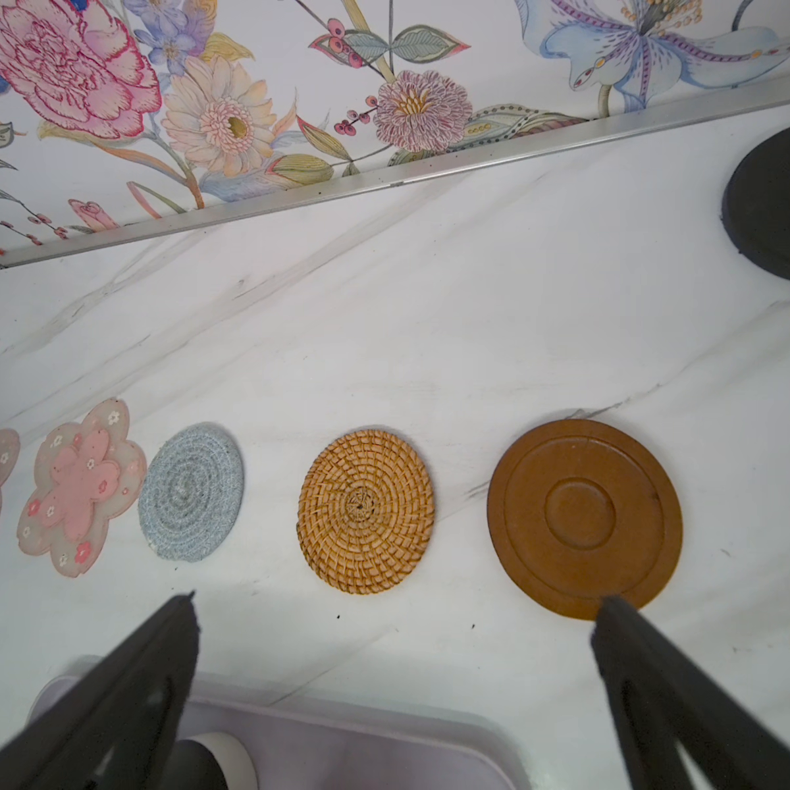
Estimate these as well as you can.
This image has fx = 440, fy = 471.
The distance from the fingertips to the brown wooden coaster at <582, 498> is 21.1cm.
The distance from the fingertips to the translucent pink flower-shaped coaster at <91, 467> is 44.7cm.
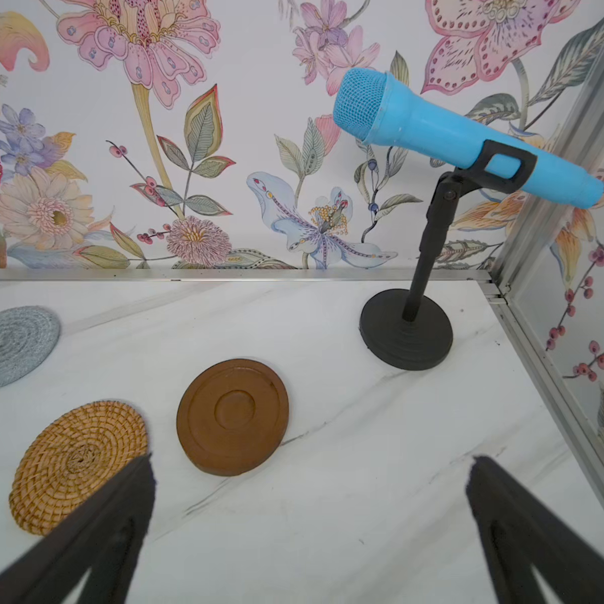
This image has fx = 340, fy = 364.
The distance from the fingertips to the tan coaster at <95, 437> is 30.8cm.
